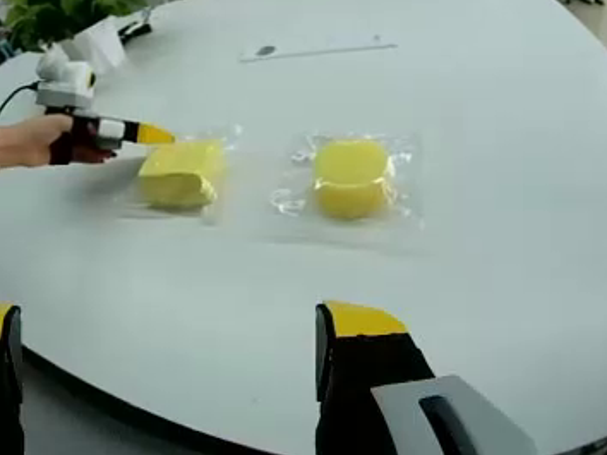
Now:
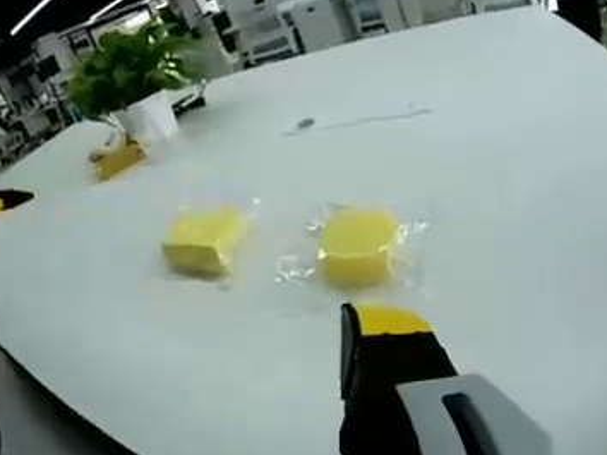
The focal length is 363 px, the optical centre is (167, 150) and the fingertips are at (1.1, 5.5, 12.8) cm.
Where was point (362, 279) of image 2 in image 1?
[359, 210]
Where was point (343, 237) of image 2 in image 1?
[337, 169]
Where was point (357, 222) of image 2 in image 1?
[349, 153]
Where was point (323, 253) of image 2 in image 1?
[319, 183]
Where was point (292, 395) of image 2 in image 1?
[297, 332]
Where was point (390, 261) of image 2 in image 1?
[385, 193]
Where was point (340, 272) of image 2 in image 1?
[334, 203]
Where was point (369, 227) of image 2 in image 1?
[362, 158]
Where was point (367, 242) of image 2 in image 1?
[362, 174]
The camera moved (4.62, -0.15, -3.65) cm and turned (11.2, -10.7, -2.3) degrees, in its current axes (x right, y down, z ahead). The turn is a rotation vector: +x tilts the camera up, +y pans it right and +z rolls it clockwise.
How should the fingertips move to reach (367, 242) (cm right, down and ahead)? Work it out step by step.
In image 1: (362, 174)
Lens distortion: large, but it mostly cancels out here
With the camera's turn undone = (362, 174) rotated by (-11.2, 10.7, 2.3) degrees = (468, 267)
Parallax in x = 468 − 367 = 101 px
Pixels from centre = 468 − 167 = 301 px
Depth = (focal length × move right − pixels from centre × move ahead) / parallax = (363 × 4.62 − 301 × (-3.65)) / 101 = (1677.06 − (-1098.65)) / 101 = 2775.71 / 101 = 27.5 cm
Right of the camera ≈ 17.5 cm
Down from the camera ≈ 8.0 cm
Offset = (right, down, depth) − fingertips = (17.5, 8.0, 27.5) − (1.1, 5.5, 12.8) = (16.4, 2.5, 14.7) cm
Between the fingers? no
